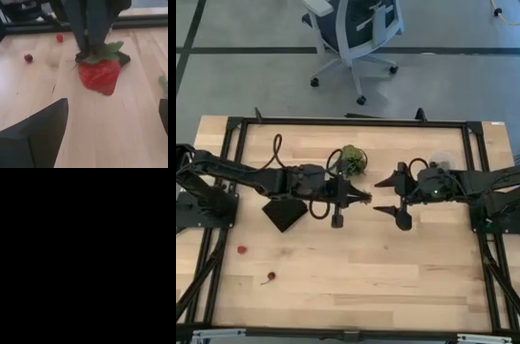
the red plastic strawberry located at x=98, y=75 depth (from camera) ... 12 cm
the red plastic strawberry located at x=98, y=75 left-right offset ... 1 cm left
